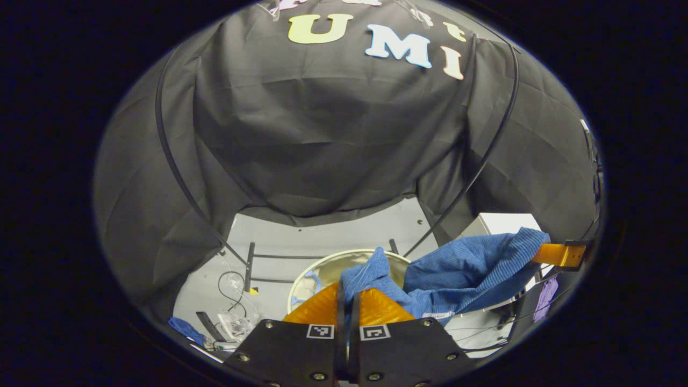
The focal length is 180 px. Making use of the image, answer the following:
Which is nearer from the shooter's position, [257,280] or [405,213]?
[257,280]

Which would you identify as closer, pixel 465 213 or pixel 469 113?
pixel 469 113

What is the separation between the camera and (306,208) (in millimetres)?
1197

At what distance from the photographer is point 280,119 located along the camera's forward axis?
0.702 meters

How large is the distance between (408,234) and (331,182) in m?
0.672

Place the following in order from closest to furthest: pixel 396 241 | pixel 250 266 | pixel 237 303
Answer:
pixel 237 303
pixel 250 266
pixel 396 241

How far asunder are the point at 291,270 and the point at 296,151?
0.733m

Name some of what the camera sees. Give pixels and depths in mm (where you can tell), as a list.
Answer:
- pale floor (344, 231): 1108 mm
- blue cloth (467, 268)
- small blue scrap (185, 328)
- clear plastic scrap (234, 322)
- hamper (322, 263)

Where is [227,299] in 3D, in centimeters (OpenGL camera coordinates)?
(-64.2, -64.1, -61.9)

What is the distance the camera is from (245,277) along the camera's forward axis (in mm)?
755

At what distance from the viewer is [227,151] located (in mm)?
759

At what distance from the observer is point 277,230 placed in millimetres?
1054

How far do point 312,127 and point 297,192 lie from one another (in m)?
0.484

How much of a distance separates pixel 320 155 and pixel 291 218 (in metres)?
0.549

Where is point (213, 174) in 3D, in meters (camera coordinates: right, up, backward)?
(-0.782, 0.157, -0.809)

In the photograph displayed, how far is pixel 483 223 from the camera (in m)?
0.509

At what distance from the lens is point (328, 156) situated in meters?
0.901

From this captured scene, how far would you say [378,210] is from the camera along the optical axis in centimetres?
125.2
